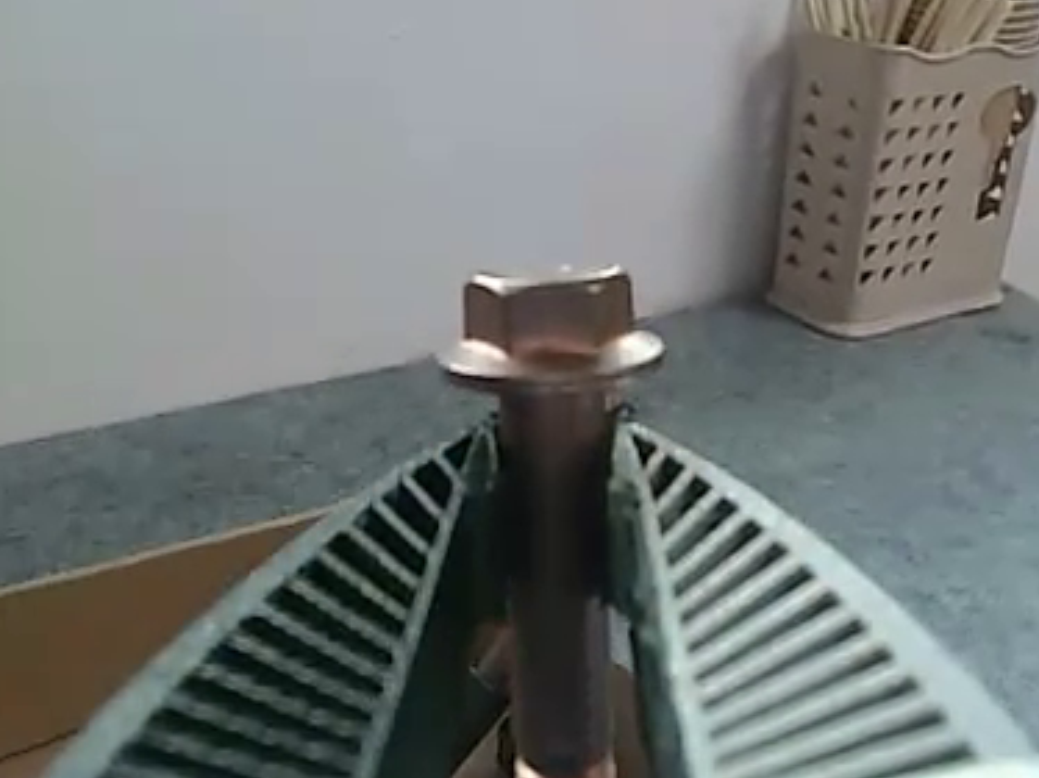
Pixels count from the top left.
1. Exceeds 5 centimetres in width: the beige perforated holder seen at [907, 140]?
Yes.
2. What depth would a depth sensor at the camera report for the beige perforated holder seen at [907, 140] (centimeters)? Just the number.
59.9
